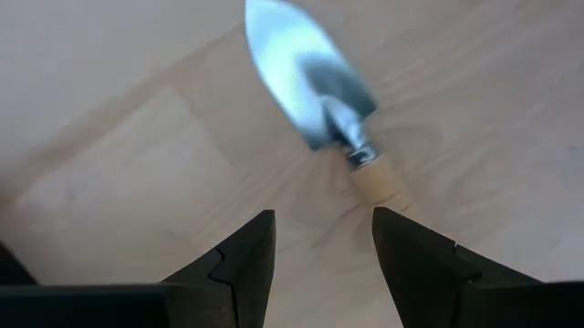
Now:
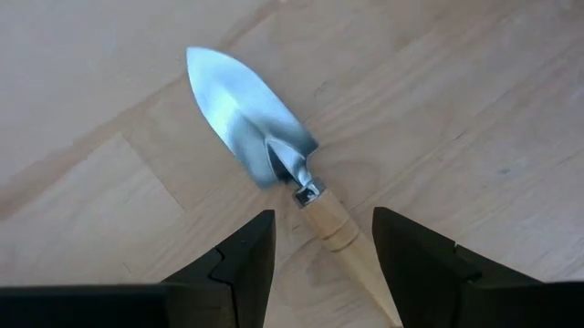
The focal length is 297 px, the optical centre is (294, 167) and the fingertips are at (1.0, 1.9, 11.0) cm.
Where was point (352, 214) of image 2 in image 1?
[405, 180]
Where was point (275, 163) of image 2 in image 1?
[328, 124]
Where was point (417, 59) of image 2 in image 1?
[491, 19]
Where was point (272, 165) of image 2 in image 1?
[325, 126]
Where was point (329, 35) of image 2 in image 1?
out of view
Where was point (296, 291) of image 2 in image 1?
[337, 257]
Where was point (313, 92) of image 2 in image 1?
[377, 49]
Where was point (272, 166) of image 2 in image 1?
[325, 127]
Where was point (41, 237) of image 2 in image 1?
[93, 186]
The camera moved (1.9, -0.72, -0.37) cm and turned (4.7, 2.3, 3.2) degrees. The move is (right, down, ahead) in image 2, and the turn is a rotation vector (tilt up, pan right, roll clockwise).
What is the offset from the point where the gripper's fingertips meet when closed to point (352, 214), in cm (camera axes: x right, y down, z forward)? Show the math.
Match in image 1: (405, 180)
Lens distortion: small
Corrected for the turn = (405, 180) rotated by (-4.7, -2.3, -3.2) degrees = (393, 198)
Parallax in x = 393 - 352 = 41 px
Pixels from centre = 393 - 294 = 99 px
Depth = (focal length * move right - pixels from centre * move ahead) / parallax = (297 * 1.9 - 99 * (-0.37)) / 41 = (564.3 - (-36.63)) / 41 = 600.93 / 41 = 14.7 cm
Right of the camera = (x - centre x) * depth / focal length = (352 - 294) * 14.7 / 297 = 2.9 cm
Down from the camera = (y - centre y) * depth / focal length = (214 - 167) * 14.7 / 297 = 2.3 cm
From the fingertips = (right, down, depth) - fingertips = (2.9, 2.3, 14.7) - (1.0, 1.9, 11.0) = (1.9, 0.4, 3.7) cm
Between the fingers? no
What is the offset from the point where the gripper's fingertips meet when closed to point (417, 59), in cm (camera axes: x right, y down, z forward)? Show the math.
Match in image 1: (491, 19)
Lens distortion: small
Corrected for the turn = (491, 19) rotated by (-4.7, -2.3, -3.2) degrees = (460, 42)
Parallax in x = 460 - 417 = 43 px
Pixels from centre = 460 - 294 = 166 px
Depth = (focal length * move right - pixels from centre * move ahead) / parallax = (297 * 1.9 - 166 * (-0.37)) / 43 = (564.3 - (-61.42)) / 43 = 625.72 / 43 = 14.6 cm
Right of the camera = (x - centre x) * depth / focal length = (417 - 294) * 14.6 / 297 = 6.0 cm
Down from the camera = (y - centre y) * depth / focal length = (59 - 167) * 14.6 / 297 = -5.3 cm
From the fingertips = (right, down, depth) - fingertips = (6.0, -5.3, 14.6) - (1.0, 1.9, 11.0) = (5.0, -7.2, 3.6) cm
Between the fingers? no
